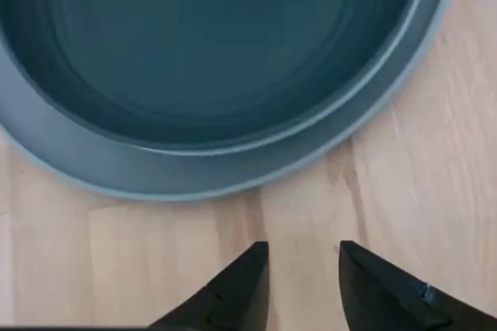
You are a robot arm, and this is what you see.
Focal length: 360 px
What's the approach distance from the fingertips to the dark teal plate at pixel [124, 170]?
76 mm
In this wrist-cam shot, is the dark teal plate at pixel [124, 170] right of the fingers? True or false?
false
